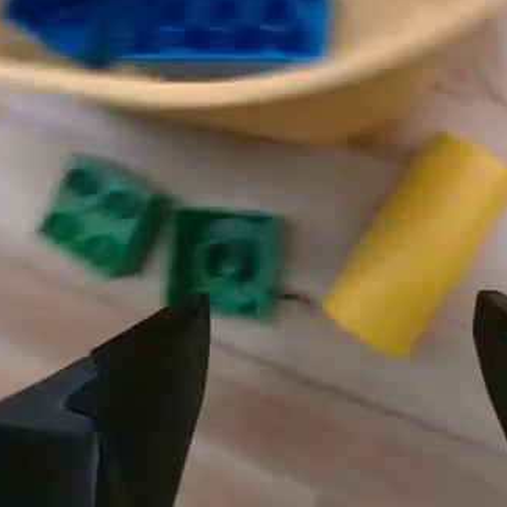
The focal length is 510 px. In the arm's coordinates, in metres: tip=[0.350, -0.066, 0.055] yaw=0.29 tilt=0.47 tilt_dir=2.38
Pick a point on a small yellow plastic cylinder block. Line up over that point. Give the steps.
Small yellow plastic cylinder block: at (423, 243)
Spot straight below the gripper: (360, 301)
Error right in the image: about 0.017 m
Error up in the image: about 0.016 m
Image right, in the arm's axes = (cos(yaw), sin(yaw)) = (cos(0.29), sin(0.29)) = (0.958, 0.286)
Image up, in the arm's axes = (-sin(yaw), cos(yaw)) = (-0.286, 0.958)
Move = error right * image right + error up * image up = 0.017 * (0.958, 0.286) + 0.016 * (-0.286, 0.958) = (0.012, 0.020) m
New position = tip + move = (0.350, -0.066) + (0.012, 0.020) = (0.362, -0.046) m
Distance to move = sqrt(0.012^2 + 0.020^2) = 0.023 m
Already lined up (within 0.02 m)? 0.023 >= 0.02, so no
